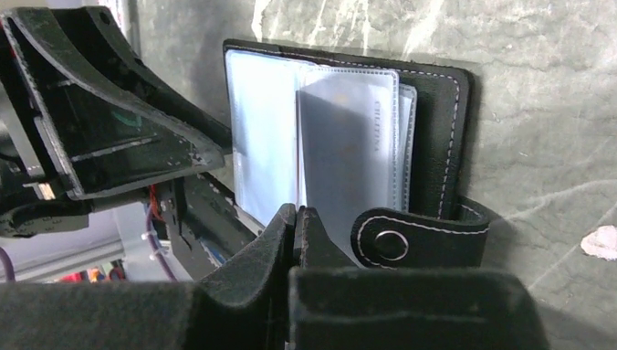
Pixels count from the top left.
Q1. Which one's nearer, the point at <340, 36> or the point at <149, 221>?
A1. the point at <340, 36>

